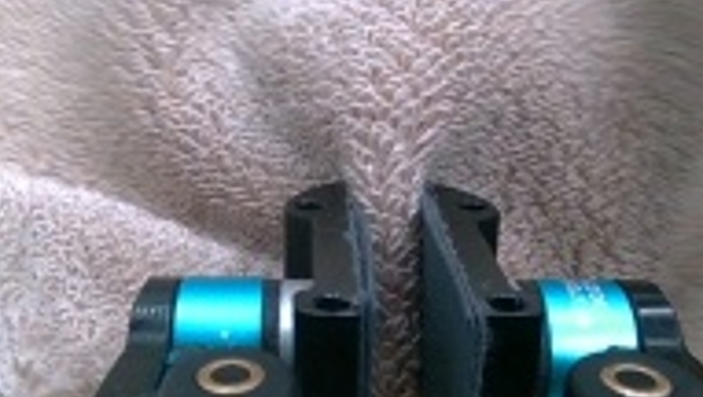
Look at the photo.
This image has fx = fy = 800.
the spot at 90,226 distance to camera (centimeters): 11.8
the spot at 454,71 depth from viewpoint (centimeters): 12.6
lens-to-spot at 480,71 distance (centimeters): 12.8
